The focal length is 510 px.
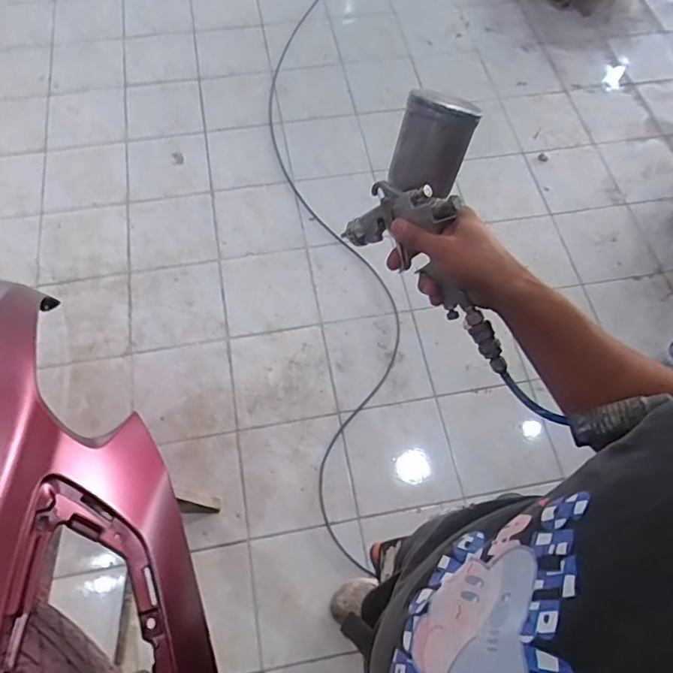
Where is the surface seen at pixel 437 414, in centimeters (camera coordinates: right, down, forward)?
(31.8, 24.4, 160.7)

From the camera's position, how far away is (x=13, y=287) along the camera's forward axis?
2.388ft

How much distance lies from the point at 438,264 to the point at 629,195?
80.04 inches

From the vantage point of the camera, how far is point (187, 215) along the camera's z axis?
6.272 feet

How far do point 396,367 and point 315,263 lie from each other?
48.0 centimetres

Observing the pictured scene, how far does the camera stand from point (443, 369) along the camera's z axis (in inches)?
64.99

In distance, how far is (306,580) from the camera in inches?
54.27

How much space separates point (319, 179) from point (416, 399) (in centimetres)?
96.7

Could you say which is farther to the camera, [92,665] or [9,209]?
[9,209]

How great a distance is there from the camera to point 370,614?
0.592 metres

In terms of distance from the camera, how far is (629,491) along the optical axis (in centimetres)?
27.1

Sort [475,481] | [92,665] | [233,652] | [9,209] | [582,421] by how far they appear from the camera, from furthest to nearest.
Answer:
1. [9,209]
2. [475,481]
3. [233,652]
4. [92,665]
5. [582,421]

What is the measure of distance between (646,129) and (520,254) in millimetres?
979

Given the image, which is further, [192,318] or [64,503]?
[192,318]

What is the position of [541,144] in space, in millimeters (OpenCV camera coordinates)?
(901, -845, 2251)

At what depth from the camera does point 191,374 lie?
161.5 cm

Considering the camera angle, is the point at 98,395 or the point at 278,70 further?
the point at 278,70

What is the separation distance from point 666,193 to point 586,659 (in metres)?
2.411

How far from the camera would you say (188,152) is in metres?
2.060

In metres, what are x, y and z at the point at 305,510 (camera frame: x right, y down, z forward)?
(-0.088, 0.492, 1.447)

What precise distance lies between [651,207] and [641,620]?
230.2 centimetres

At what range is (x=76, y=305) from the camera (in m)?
1.718

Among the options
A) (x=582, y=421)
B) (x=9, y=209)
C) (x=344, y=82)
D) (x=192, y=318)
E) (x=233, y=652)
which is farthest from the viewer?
(x=344, y=82)
